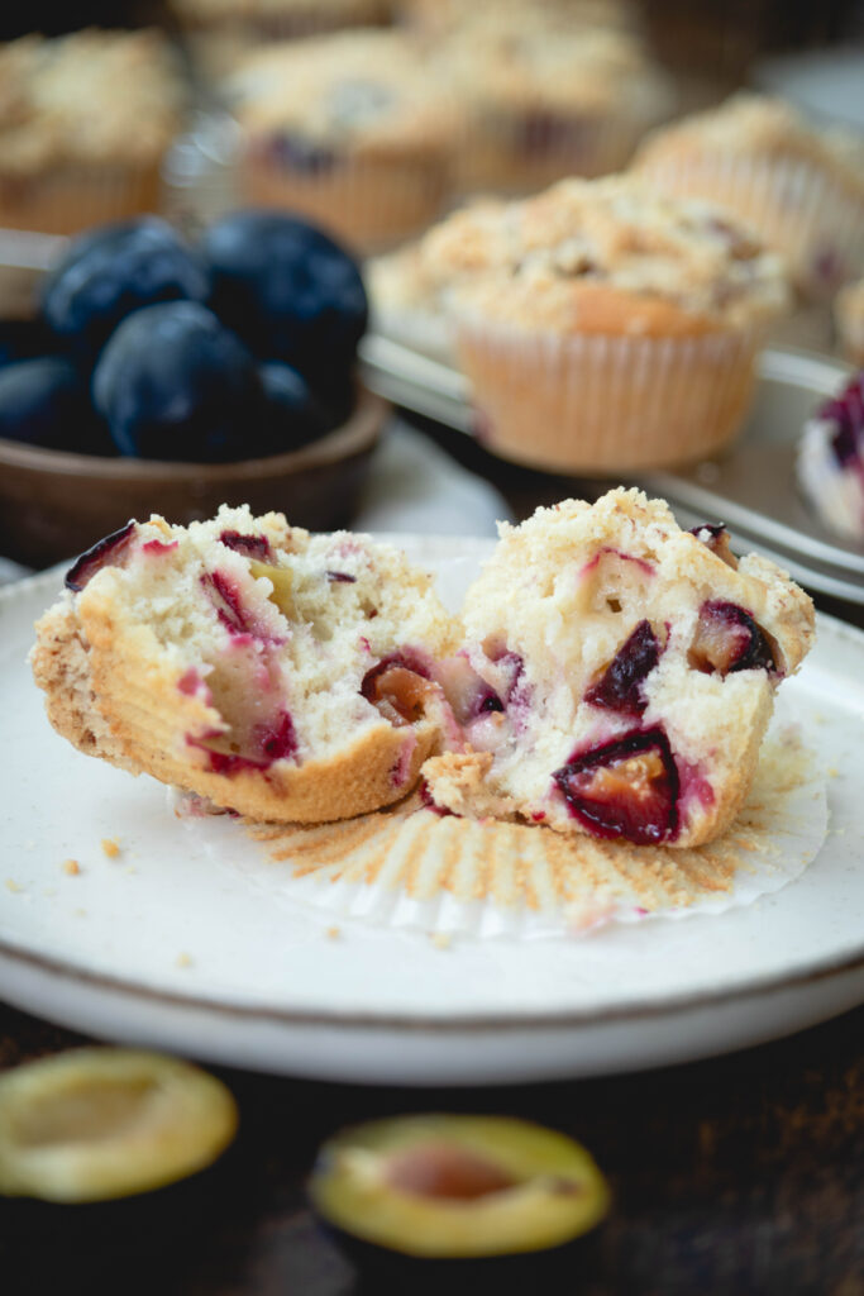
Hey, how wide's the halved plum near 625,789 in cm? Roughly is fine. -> 2
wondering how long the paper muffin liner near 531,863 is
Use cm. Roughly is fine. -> 9
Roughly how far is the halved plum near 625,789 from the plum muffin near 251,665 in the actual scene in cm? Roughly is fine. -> 7
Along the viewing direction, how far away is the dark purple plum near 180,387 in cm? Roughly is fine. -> 48
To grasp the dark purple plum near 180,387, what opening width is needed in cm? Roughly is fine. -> 4
